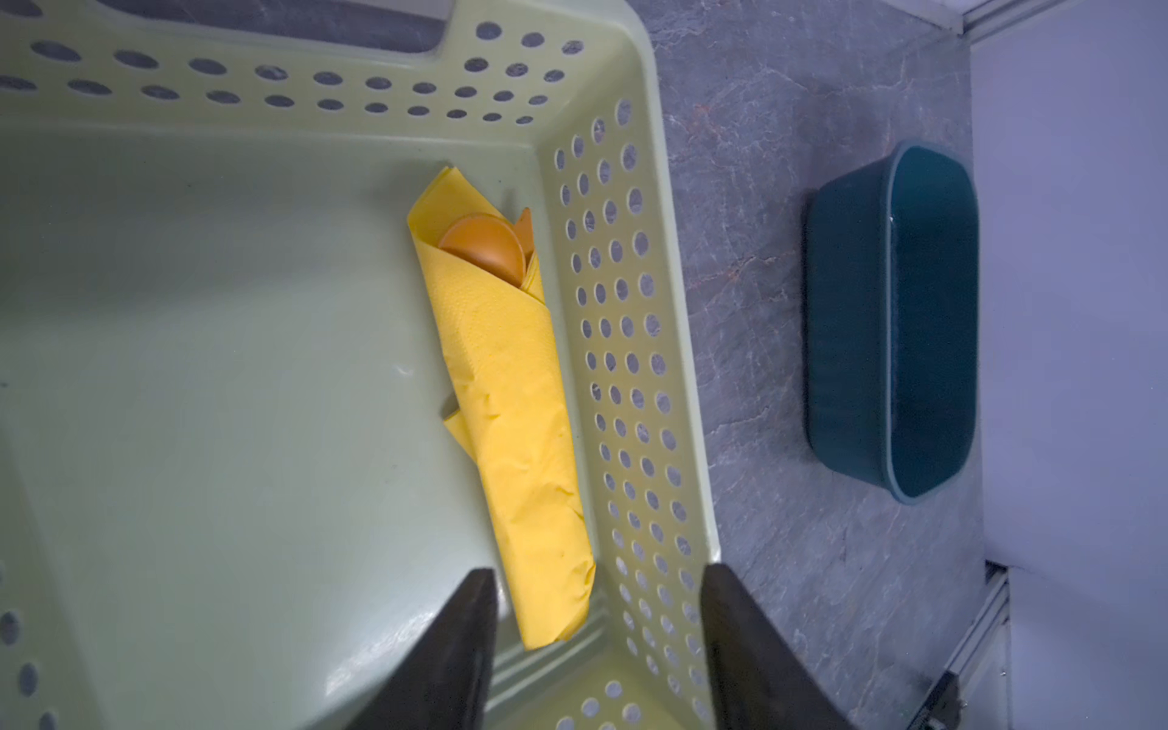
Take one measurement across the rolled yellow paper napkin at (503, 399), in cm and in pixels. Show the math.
Actual size ≈ 20.3 cm
Edge pixels: (460, 173), (551, 642)
Size in the image = √((551 − 460)² + (642 − 173)²) = 478 px
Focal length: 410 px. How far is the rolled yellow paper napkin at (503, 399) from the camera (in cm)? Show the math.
Depth = focal length × actual size / size in the image = 410 × 20.3 / 478 = 17.4 cm
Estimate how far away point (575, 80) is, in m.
0.154
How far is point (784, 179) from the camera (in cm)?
30.8
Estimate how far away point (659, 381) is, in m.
0.163
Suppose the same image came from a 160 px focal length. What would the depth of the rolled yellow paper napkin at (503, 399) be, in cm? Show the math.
Depth = focal length × actual size / size in the image = 160 × 20.3 / 478 = 6.8 cm
